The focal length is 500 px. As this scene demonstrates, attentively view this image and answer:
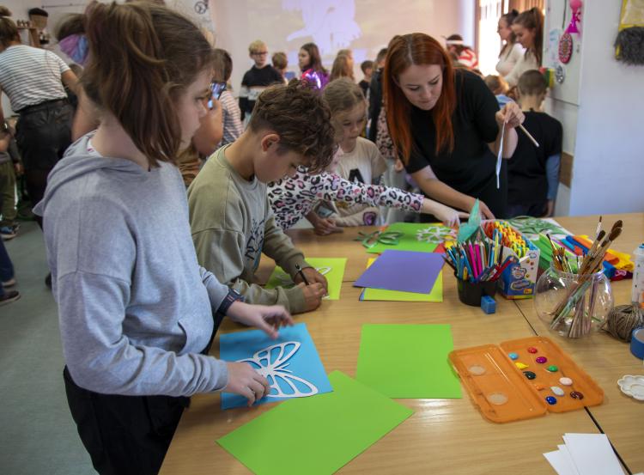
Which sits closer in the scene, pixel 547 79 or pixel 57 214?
pixel 57 214

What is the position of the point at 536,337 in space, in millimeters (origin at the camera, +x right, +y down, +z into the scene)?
(437, 203, 1021)

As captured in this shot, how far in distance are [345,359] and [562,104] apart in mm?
2273

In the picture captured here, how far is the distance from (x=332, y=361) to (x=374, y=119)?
2.16 m

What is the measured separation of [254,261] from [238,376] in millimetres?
567

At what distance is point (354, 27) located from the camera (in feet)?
21.6

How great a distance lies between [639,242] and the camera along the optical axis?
1.46 metres

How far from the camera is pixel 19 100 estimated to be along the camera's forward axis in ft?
9.93

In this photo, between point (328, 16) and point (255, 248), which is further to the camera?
point (328, 16)

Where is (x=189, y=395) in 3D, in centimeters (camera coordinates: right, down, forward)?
(-21, 25, 81)

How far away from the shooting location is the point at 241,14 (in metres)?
6.54

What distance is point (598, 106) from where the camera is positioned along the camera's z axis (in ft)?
8.20

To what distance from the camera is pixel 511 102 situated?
1.72 metres

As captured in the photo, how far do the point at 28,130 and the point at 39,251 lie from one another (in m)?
0.97

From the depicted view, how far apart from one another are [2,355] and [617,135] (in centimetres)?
321

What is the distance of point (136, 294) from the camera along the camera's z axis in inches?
29.8

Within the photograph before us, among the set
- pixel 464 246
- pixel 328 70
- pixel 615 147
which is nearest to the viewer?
pixel 464 246

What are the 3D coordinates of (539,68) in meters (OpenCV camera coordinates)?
(1.26, -0.98, 2.89)

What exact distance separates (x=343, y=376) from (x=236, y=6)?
656cm

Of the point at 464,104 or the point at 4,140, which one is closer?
the point at 464,104

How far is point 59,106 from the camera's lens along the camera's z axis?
3.17m

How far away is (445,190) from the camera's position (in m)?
1.82

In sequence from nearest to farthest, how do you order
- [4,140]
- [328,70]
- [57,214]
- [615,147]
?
[57,214] → [615,147] → [4,140] → [328,70]
